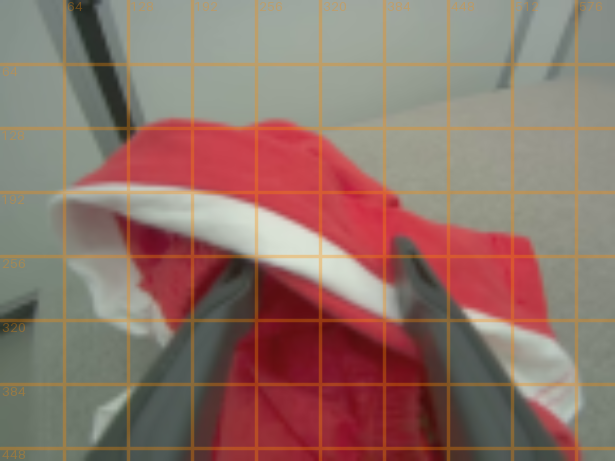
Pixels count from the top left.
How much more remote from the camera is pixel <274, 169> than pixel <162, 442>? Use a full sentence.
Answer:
Pixel <274, 169> is more remote from the camera than pixel <162, 442> by 5.2 centimeters.
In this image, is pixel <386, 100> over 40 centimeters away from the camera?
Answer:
Yep.
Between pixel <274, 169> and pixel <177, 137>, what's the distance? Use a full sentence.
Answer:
The estimated distance from pixel <177, 137> to pixel <274, 169> is 3.3 centimeters.
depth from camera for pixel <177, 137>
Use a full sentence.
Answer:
Pixel <177, 137> has a depth from the camera of 10.4 centimeters.
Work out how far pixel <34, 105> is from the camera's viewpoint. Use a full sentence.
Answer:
Along the camera's viewing axis, pixel <34, 105> is 41.8 centimeters out.
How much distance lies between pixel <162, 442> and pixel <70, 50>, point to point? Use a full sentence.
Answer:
The straight-line distance between pixel <162, 442> and pixel <70, 50> is 52.8 centimeters.
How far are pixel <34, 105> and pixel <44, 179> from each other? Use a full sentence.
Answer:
Taking depth into account, pixel <34, 105> and pixel <44, 179> are 10.7 centimeters apart.
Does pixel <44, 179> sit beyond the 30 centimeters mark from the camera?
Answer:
Yep.
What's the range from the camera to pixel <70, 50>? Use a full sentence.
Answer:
In this image, the depth of pixel <70, 50> is roughly 40.9 centimeters.
